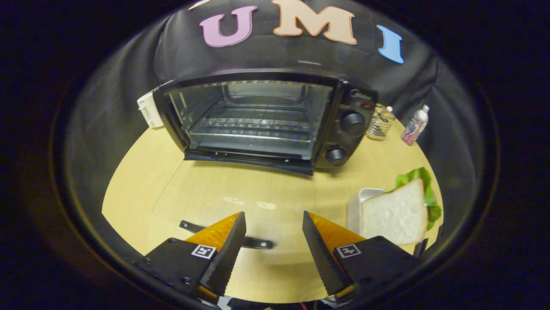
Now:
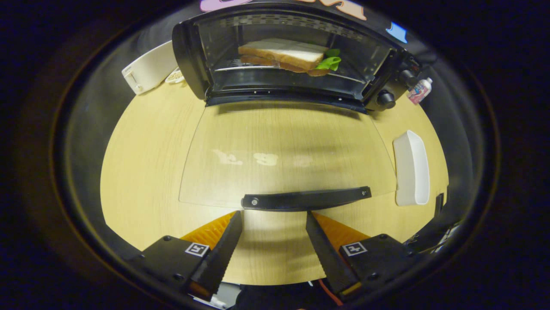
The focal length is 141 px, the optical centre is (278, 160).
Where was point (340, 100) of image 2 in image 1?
[286, 161]
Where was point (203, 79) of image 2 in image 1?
[181, 139]
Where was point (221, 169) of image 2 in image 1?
[181, 206]
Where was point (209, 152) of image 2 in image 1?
[179, 193]
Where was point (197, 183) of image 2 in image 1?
[166, 211]
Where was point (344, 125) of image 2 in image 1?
[288, 186]
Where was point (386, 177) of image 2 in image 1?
hidden
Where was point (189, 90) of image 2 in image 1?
hidden
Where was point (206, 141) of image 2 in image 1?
[179, 185]
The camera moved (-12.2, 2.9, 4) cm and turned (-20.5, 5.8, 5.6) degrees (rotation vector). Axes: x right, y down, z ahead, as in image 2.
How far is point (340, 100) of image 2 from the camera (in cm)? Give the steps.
Same point in image 1: (286, 161)
Lens distortion: too large to triangulate
Depth ≈ 20.4 cm
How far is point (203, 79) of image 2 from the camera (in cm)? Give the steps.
Same point in image 1: (181, 139)
Lens distortion: too large to triangulate
Depth ≈ 15.1 cm
